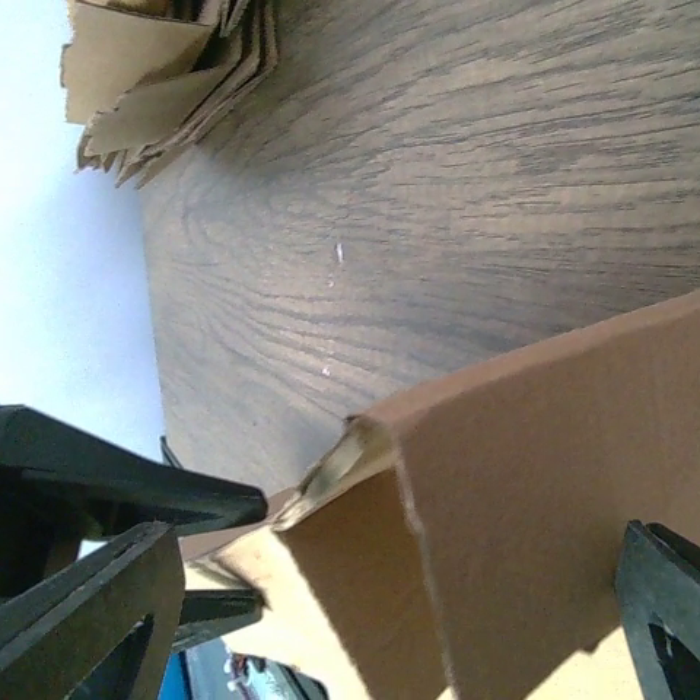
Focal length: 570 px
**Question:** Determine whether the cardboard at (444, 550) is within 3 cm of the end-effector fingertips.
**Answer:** Yes

